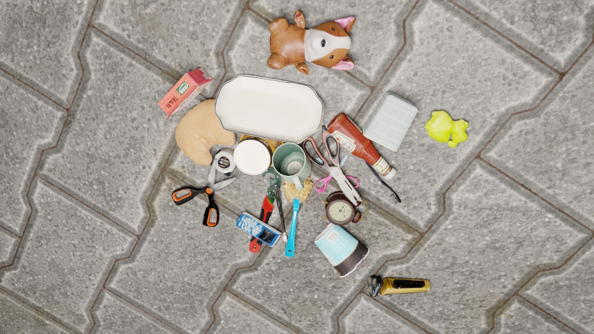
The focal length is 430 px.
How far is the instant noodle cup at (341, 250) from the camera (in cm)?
114.5
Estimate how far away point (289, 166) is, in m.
1.009
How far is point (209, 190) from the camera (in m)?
1.171
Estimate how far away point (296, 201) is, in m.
1.131
